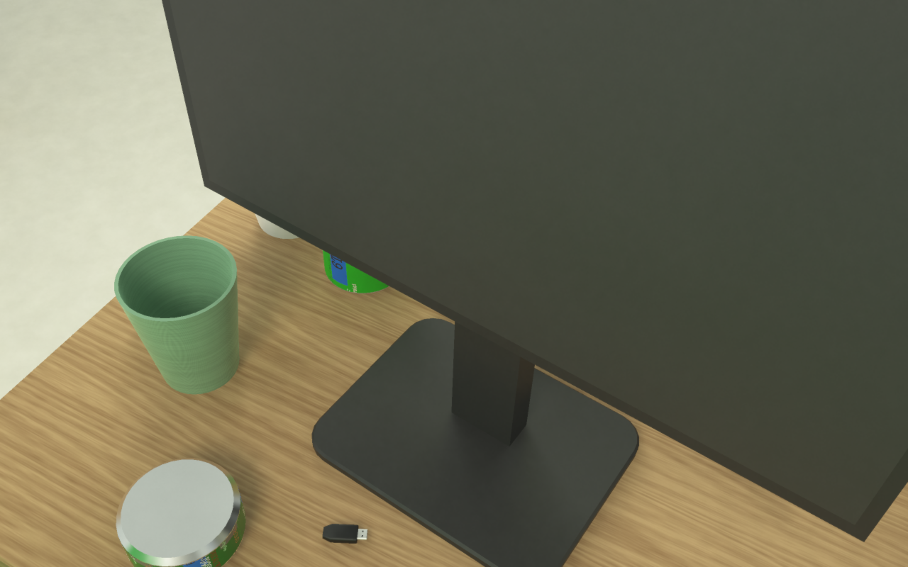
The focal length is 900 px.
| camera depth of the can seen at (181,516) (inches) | 24.7 |
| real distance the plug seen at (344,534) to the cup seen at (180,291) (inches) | 9.7 |
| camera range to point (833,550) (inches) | 25.9 |
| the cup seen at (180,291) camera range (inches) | 29.4 |
